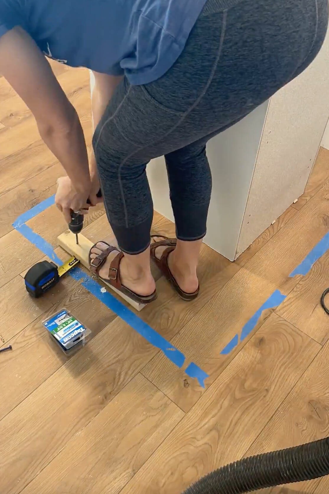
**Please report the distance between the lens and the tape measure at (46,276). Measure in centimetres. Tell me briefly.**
The z-distance from the camera to the tape measure at (46,276) is 170.0 cm.

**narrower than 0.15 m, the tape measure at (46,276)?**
yes

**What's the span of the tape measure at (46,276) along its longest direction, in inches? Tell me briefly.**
The overall length of the tape measure at (46,276) works out to 7.1 in.

